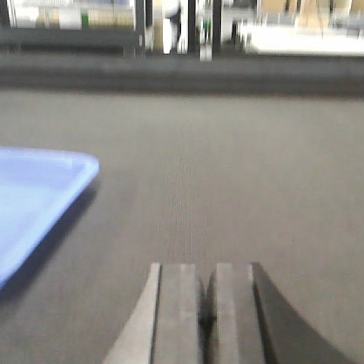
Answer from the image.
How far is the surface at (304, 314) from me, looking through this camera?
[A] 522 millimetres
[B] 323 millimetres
[B]
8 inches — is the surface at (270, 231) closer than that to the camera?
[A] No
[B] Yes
[A]
